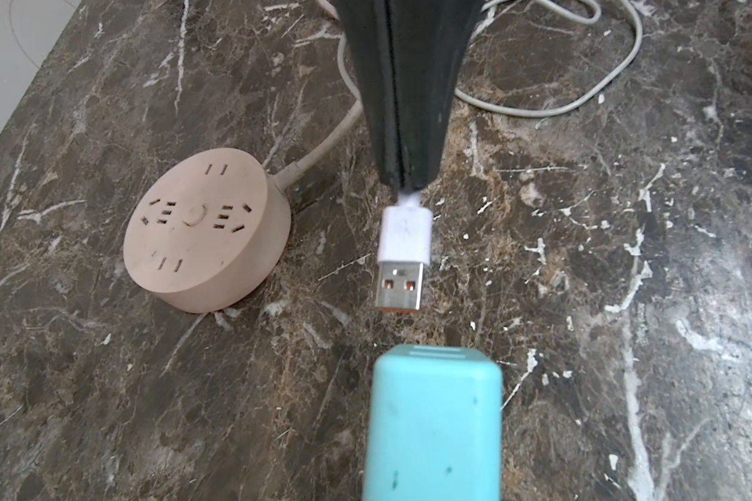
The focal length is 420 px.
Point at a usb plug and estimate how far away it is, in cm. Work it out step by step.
Location: (406, 224)
Edge pixels: (400, 311), (407, 193)
Span in the image = √((407 − 400)² + (311 − 193)²) = 118 px
Actual span ≈ 3.2 cm
Depth = focal length × actual span ÷ span in the image = 420 × 3.2 ÷ 118 = 11.4 cm
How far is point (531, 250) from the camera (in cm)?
22.9
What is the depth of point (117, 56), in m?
0.430
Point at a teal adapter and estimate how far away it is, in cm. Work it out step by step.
Location: (431, 473)
Edge pixels: (364, 481), (499, 484)
Span in the image = √((499 − 364)² + (484 − 481)²) = 135 px
Actual span ≈ 2.6 cm
Depth = focal length × actual span ÷ span in the image = 420 × 2.6 ÷ 135 = 8.1 cm
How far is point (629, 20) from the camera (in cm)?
28.3
